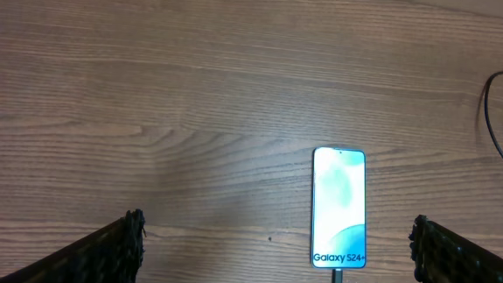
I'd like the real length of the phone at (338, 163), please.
About 15.6 centimeters.
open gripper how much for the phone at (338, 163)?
About 7.3 centimeters.
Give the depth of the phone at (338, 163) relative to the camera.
About 39.4 centimeters.
